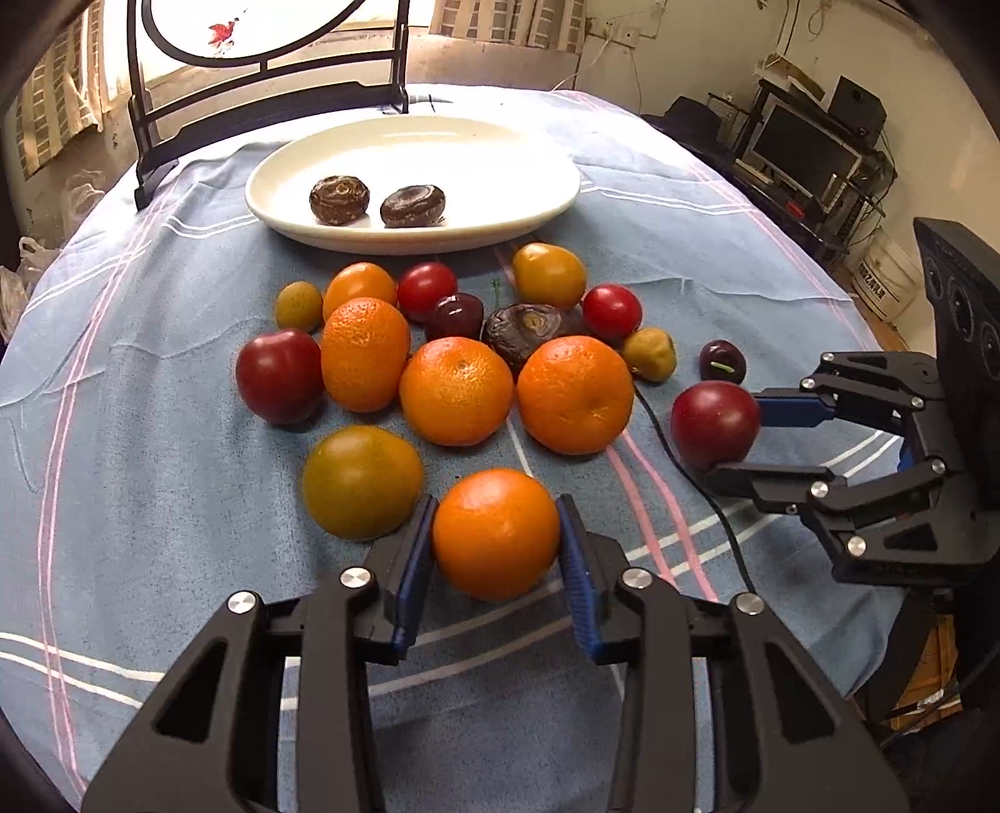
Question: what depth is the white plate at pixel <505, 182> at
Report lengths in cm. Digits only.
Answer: 27.9

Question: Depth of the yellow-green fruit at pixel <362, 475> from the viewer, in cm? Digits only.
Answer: 10.8

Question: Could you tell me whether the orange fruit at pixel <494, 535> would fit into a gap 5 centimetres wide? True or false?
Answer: true

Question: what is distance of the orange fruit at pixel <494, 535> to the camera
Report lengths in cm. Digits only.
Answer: 9.4

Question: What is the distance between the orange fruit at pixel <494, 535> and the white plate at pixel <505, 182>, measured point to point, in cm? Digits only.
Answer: 28.9

